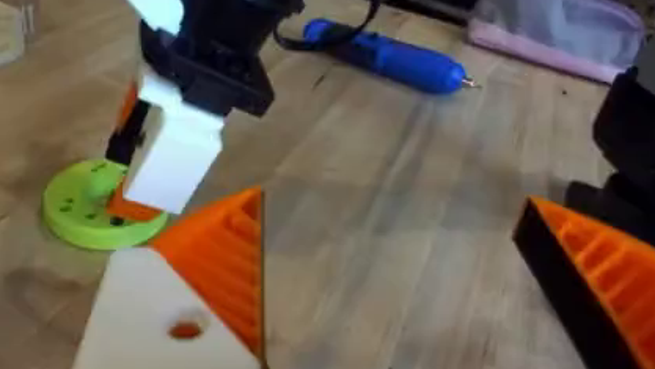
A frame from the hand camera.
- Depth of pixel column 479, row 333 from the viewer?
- 409 mm
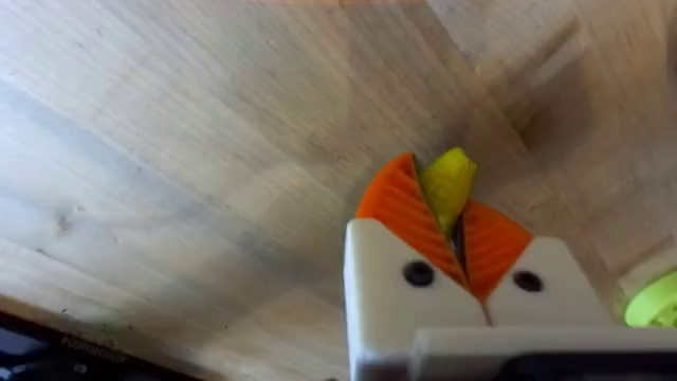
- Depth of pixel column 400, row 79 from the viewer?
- 192 mm
